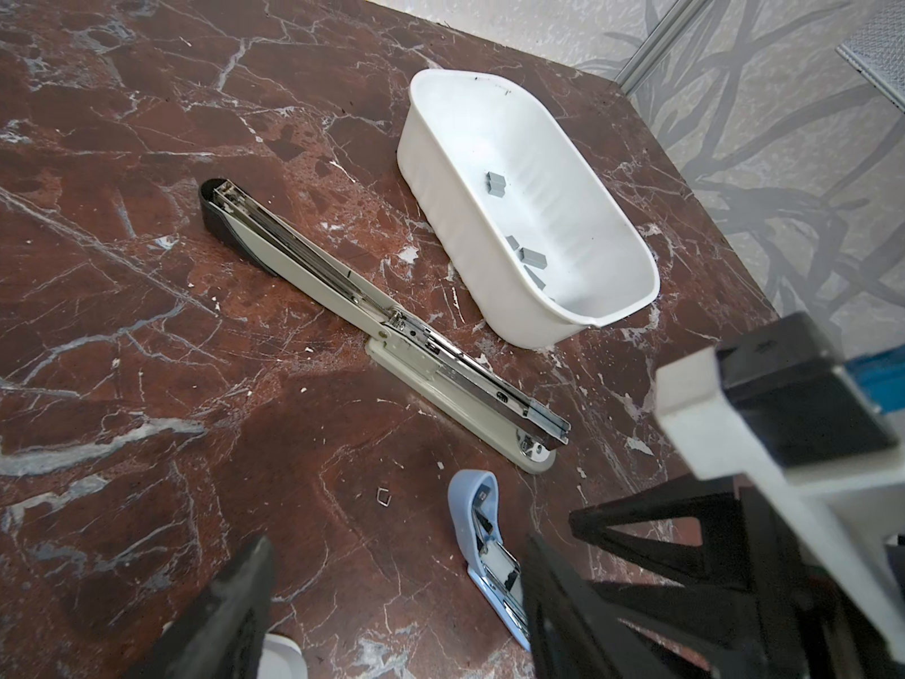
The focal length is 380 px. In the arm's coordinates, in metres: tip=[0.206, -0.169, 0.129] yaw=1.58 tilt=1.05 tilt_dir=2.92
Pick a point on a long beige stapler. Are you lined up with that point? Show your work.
Long beige stapler: at (342, 293)
Going straight down, the gripper lands at: (300, 569)
Error right in the image: about 0.005 m
Error up in the image: about 0.145 m
Image right, in the arm's axes = (cos(yaw), sin(yaw)) = (cos(1.58), sin(1.58)) = (-0.009, 1.000)
Image up, in the arm's axes = (-sin(yaw), cos(yaw)) = (-1.000, -0.009)
Move = error right * image right + error up * image up = 0.005 * (-0.009, 1.000) + 0.145 * (-1.000, -0.009) = (-0.145, 0.004) m
Target = tip + move = (0.206, -0.169) + (-0.145, 0.004) = (0.061, -0.165) m
Distance to move = sqrt((-0.145)^2 + 0.004^2) = 0.145 m
Lined up (within 0.02 m)? 0.145 >= 0.02, so no
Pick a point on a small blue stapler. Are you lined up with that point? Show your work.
Small blue stapler: at (483, 528)
Going straight down, the gripper lands at: (300, 569)
Error right in the image: about 0.097 m
Error up in the image: about 0.018 m
Image right, in the arm's axes = (cos(yaw), sin(yaw)) = (cos(1.58), sin(1.58)) = (-0.009, 1.000)
Image up, in the arm's axes = (-sin(yaw), cos(yaw)) = (-1.000, -0.009)
Move = error right * image right + error up * image up = 0.097 * (-0.009, 1.000) + 0.018 * (-1.000, -0.009) = (-0.019, 0.097) m
Target = tip + move = (0.206, -0.169) + (-0.019, 0.097) = (0.187, -0.072) m
Distance to move = sqrt((-0.019)^2 + 0.097^2) = 0.099 m
Lined up (within 0.02 m)? 0.099 >= 0.02, so no
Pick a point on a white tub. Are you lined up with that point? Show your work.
White tub: at (442, 195)
Going straight down, the gripper lands at: (300, 569)
Error right in the image: about 0.075 m
Error up in the image: about 0.241 m
Image right, in the arm's axes = (cos(yaw), sin(yaw)) = (cos(1.58), sin(1.58)) = (-0.009, 1.000)
Image up, in the arm's axes = (-sin(yaw), cos(yaw)) = (-1.000, -0.009)
Move = error right * image right + error up * image up = 0.075 * (-0.009, 1.000) + 0.241 * (-1.000, -0.009) = (-0.242, 0.073) m
Target = tip + move = (0.206, -0.169) + (-0.242, 0.073) = (-0.036, -0.096) m
Distance to move = sqrt((-0.242)^2 + 0.073^2) = 0.253 m
Lined up (within 0.02 m)? 0.253 >= 0.02, so no
